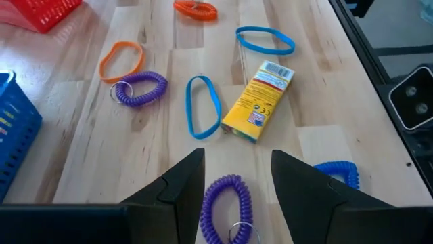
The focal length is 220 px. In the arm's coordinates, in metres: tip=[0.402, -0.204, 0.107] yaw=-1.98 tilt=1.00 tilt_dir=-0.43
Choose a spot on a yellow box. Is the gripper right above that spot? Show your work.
Yellow box: at (257, 100)
Going straight down, the gripper lands at: (227, 210)
Error right in the image ≈ 0.030 m
Error up in the image ≈ 0.096 m
Image right, in the arm's axes = (cos(yaw), sin(yaw)) = (cos(-1.98), sin(-1.98)) = (-0.398, -0.917)
Image up, in the arm's axes = (-sin(yaw), cos(yaw)) = (0.917, -0.398)
Move = error right · image right + error up · image up = 0.030 · (-0.398, -0.917) + 0.096 · (0.917, -0.398) = (0.076, -0.066) m
Goal = tip + move = (0.402, -0.204) + (0.076, -0.066) = (0.478, -0.270) m
Distance to move = √(0.076² + (-0.066)²) = 0.101 m
Lined up (within 0.02 m)? 0.101 ≥ 0.02, so no
